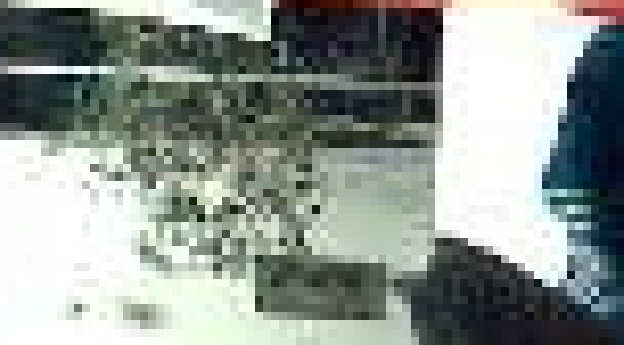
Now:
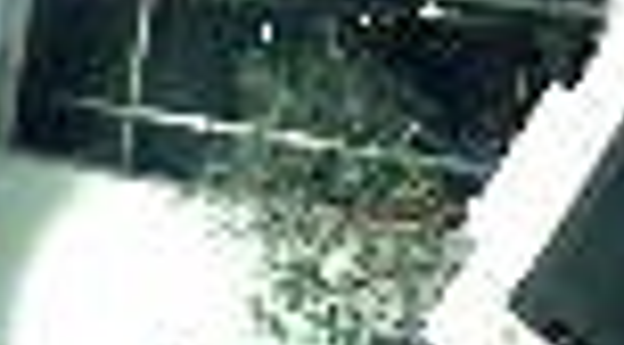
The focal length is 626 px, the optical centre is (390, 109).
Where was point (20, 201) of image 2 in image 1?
out of view
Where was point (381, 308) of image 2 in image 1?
[262, 229]
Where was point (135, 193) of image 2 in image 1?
[6, 151]
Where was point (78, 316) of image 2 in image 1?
out of view
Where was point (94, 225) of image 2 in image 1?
out of view
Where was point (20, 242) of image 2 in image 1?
out of view
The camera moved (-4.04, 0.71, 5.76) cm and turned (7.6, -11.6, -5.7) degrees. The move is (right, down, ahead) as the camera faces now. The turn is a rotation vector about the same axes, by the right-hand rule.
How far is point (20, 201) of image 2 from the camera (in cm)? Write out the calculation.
Match in image 1: out of view, so can't triangulate
Depth by eye ≈ 399.6 cm
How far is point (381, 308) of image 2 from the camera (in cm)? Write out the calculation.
Match in image 1: (262, 229)
Lens distortion: small
Corrected for the turn = (262, 229) rotated by (-7.6, 11.6, 5.7) degrees = (373, 307)
Parallax in x = 373 - 381 = -8 px, too small to triangulate
Depth by eye ≈ 255.2 cm
